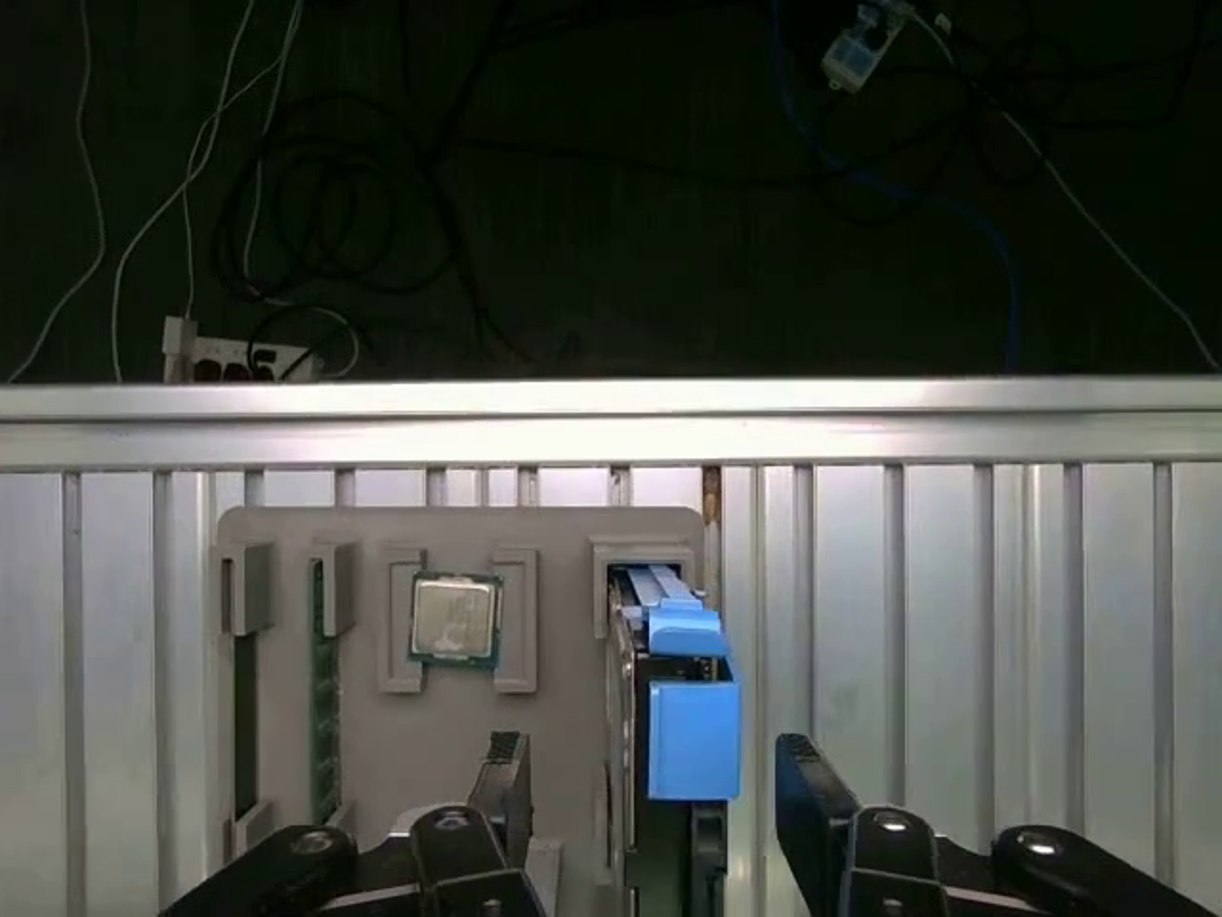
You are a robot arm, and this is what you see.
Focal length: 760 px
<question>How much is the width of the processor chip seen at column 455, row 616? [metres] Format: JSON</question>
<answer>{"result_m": 0.036}</answer>
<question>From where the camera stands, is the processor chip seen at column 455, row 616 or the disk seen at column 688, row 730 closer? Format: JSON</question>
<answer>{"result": "disk"}</answer>
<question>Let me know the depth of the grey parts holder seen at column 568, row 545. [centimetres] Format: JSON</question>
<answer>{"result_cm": 32.0}</answer>
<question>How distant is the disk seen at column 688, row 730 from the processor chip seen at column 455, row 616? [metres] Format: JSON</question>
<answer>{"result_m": 0.160}</answer>
